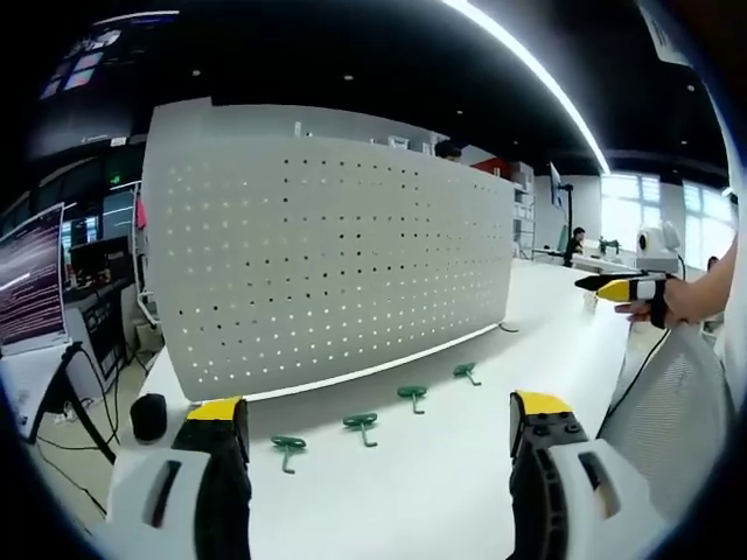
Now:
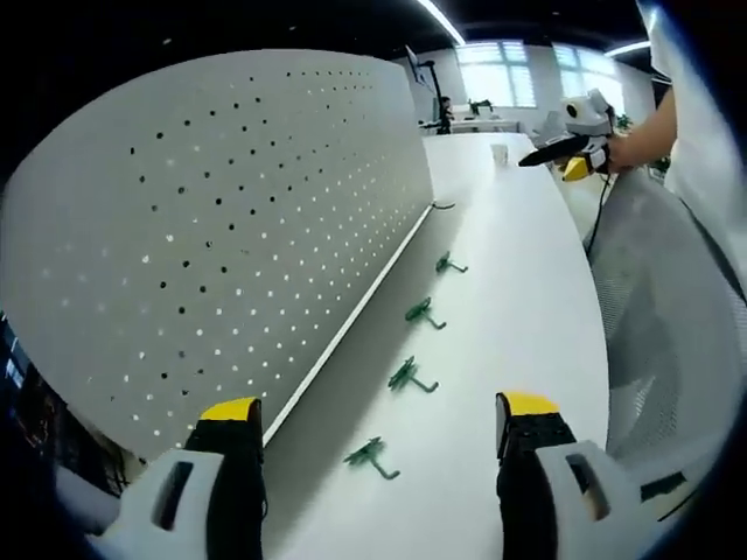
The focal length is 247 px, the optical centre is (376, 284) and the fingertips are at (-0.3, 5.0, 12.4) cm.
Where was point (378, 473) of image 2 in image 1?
[282, 463]
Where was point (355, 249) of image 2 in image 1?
[408, 320]
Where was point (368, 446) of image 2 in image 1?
[295, 444]
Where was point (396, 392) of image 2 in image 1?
[346, 431]
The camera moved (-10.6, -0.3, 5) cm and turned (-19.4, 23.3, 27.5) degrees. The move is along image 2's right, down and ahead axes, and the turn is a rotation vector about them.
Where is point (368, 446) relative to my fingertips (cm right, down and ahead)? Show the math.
In image 1: (295, 444)
Lens distortion: noticeable, but triangulation still works here
With the camera's turn undone = (295, 444) rotated by (19.4, -23.3, -27.5) degrees = (262, 401)
Shift in x = 262 − 368 = -106 px
Pixels from centre = 262 − 376 = -114 px
Depth = (focal length × move right − pixels from centre × move ahead) ÷ shift = (247 × (-10.6) − (-114) × 5) ÷ (-106) = (-2618.2 − (-570)) ÷ (-106) = -2048.2 ÷ (-106) = 19.3 cm
Right of the camera ≈ -0.8 cm
Down from the camera ≈ 14.9 cm
Offset = (right, down, depth) − fingertips = (-0.8, 14.9, 19.3) − (-0.3, 5.0, 12.4) = (-0.5, 9.9, 6.9) cm
Between the fingers? no
